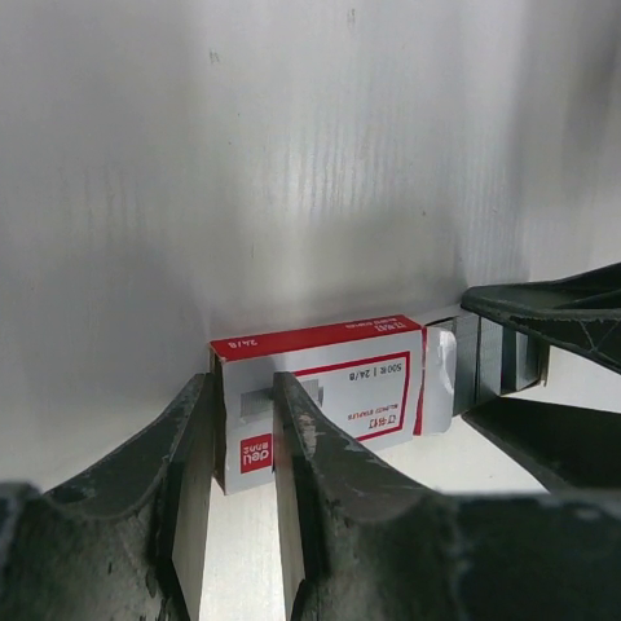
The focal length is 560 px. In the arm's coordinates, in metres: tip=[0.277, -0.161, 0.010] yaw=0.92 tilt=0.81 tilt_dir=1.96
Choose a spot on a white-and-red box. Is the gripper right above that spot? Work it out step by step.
White-and-red box: pixel (355, 362)
Going straight down, the gripper lands at: (240, 382)
Gap right in the image ≈ 0.036 m
Gap up in the image ≈ 0.001 m
Image right, in the arm's axes = (cos(yaw), sin(yaw)) = (cos(0.92), sin(0.92)) = (0.606, 0.796)
Image up, in the arm's axes = (-sin(yaw), cos(yaw)) = (-0.796, 0.606)
Move = gap right × image right + gap up × image up = 0.036 × (0.606, 0.796) + 0.001 × (-0.796, 0.606) = (0.021, 0.029) m
New position = tip + move = (0.277, -0.161) + (0.021, 0.029) = (0.298, -0.132) m
Length of the move = √(0.021² + 0.029²) = 0.036 m
Lined up (within 0.02 m)? 0.036 ≥ 0.02, so no
